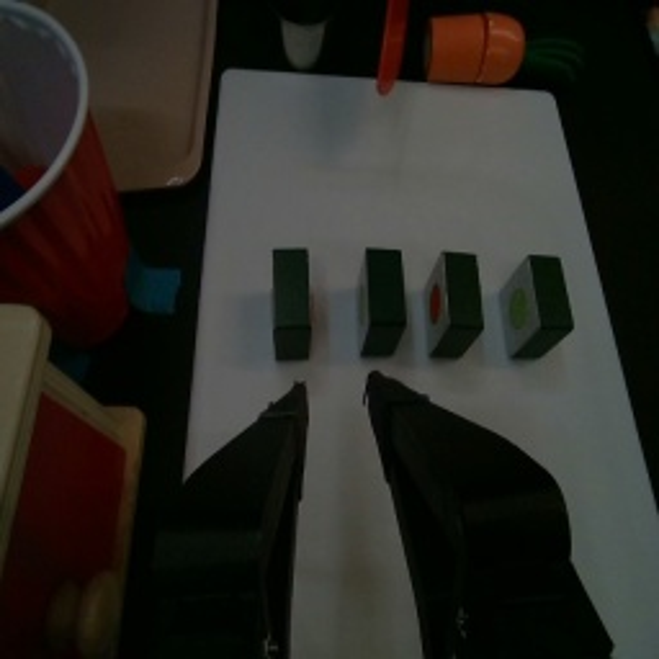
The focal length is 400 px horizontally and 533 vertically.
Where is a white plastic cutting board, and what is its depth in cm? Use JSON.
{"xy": [333, 168], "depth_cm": 27.7}
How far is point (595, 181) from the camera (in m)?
0.295
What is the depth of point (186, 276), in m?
0.244
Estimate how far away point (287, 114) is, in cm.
28.9
